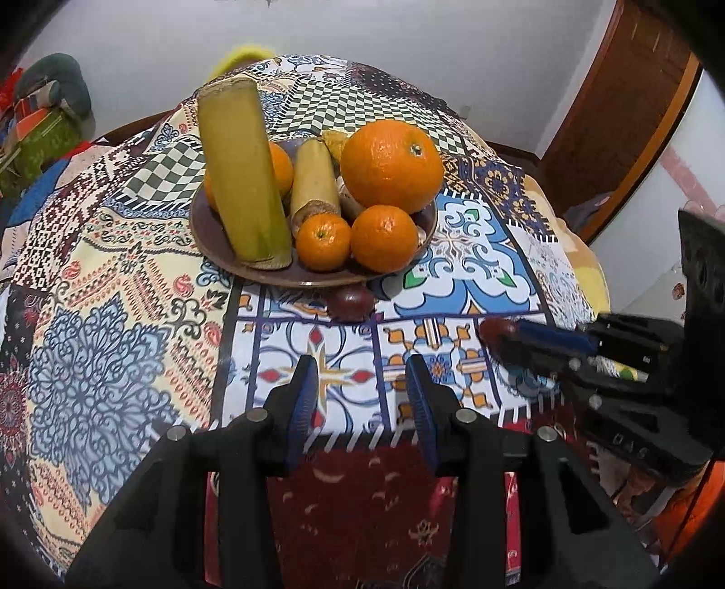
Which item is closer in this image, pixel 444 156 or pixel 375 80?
pixel 444 156

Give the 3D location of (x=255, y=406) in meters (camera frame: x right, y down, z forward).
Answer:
(-0.052, 0.055, 0.120)

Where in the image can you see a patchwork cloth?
[113,345]

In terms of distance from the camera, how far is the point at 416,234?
0.479 ft

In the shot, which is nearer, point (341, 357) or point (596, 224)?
point (341, 357)

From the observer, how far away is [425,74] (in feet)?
3.693

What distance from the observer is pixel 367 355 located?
0.147 m

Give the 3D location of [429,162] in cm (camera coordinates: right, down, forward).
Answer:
(3.7, -7.3, 14.3)

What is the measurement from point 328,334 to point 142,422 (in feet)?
0.382

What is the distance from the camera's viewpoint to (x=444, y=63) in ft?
3.509

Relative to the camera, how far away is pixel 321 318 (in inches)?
6.23

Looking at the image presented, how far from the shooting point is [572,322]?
0.618 ft

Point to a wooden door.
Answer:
(625, 104)

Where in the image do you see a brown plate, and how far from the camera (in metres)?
(213, 227), 0.173 metres

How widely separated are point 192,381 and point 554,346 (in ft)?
0.627

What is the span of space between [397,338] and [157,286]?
0.150 meters

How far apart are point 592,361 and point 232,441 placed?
16.0 cm

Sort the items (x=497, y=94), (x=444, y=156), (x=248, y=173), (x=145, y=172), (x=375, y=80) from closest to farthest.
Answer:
(x=248, y=173), (x=145, y=172), (x=444, y=156), (x=375, y=80), (x=497, y=94)

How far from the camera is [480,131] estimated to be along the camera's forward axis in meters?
1.542

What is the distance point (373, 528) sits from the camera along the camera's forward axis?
0.291 feet

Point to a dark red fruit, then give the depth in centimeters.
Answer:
(495, 330), 15.0 centimeters
